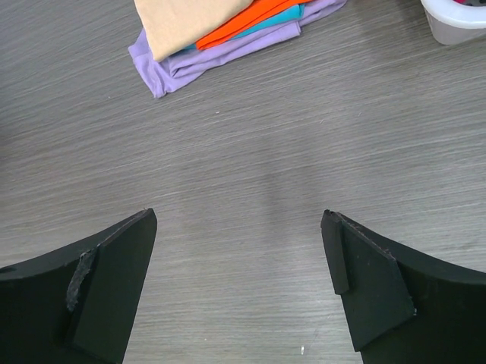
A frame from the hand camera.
1. Figure out whether the orange t-shirt at (252, 15) lies left or right of the hand.
right
2. I need the distance between the fingertips and the cloth at (175, 23). In cm, please.
27.4 centimetres
3. How far is the orange t-shirt at (252, 15) beyond where the jaws currently end, along the gripper axis (cm)?
25.4 centimetres
